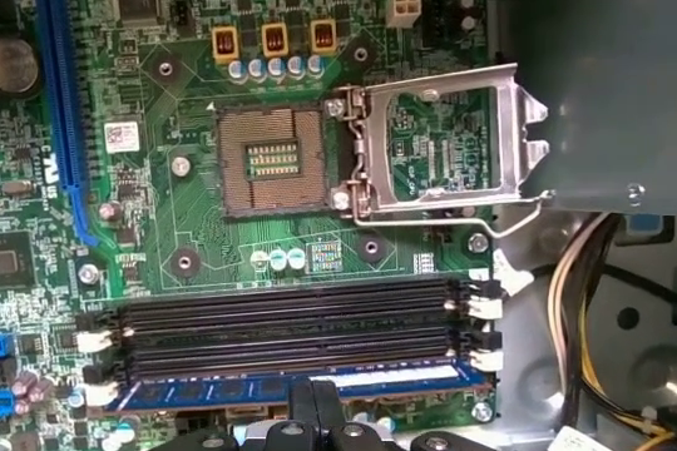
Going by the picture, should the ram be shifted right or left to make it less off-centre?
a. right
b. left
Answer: a
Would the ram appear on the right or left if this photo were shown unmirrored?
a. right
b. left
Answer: b
